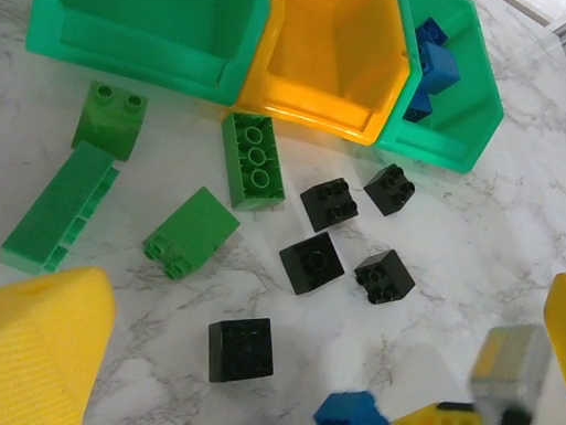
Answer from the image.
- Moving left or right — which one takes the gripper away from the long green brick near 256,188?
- right
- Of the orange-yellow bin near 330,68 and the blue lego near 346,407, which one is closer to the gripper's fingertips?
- the blue lego
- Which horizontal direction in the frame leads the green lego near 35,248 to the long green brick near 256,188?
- right
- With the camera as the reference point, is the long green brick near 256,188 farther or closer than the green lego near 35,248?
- farther
